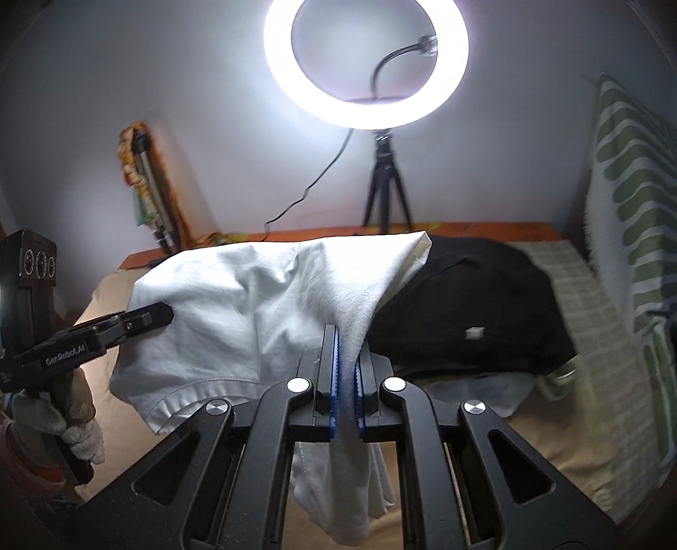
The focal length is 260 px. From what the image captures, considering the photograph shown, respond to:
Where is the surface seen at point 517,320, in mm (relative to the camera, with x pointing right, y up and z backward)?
(187, -55, -224)

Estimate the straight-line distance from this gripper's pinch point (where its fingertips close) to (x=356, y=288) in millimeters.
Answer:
27

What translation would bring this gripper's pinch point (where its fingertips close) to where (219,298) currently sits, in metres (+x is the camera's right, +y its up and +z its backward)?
(-0.089, 0.013, -0.049)

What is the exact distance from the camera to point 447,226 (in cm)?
52.1

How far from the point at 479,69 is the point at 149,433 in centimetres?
76.9

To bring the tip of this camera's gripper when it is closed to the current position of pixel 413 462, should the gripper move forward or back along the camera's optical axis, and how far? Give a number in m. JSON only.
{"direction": "back", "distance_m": 0.085}

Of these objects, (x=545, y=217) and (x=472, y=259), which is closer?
(x=472, y=259)

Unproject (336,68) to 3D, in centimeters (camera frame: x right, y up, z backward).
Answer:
(-0.4, 29.1, -30.2)

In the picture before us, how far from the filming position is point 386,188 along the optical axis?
0.40 m

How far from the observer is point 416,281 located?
28.5 centimetres

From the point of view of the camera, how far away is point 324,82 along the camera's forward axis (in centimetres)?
31.8

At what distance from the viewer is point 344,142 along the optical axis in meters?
0.43

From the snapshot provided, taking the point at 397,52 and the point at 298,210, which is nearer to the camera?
the point at 397,52

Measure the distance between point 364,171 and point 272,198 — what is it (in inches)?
7.67

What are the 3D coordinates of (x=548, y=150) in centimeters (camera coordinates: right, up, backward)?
(44.3, 24.7, -37.9)

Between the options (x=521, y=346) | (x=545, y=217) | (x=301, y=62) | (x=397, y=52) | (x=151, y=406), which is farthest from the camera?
(x=545, y=217)

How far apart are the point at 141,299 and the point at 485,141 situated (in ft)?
1.84

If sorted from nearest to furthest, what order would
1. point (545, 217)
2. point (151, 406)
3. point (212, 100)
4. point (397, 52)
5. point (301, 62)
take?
1. point (151, 406)
2. point (397, 52)
3. point (301, 62)
4. point (212, 100)
5. point (545, 217)

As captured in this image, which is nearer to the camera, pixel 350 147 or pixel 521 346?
pixel 521 346

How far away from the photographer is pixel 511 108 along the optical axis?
345 mm

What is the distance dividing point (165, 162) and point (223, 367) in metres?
0.52

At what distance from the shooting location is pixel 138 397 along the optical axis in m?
0.14

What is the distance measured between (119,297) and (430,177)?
2.499 feet

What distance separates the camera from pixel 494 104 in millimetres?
348

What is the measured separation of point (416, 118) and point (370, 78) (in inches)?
3.67

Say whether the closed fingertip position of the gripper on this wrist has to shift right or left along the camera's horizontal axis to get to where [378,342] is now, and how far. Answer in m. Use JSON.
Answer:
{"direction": "right", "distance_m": 0.037}

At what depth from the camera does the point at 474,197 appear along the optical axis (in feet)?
1.59
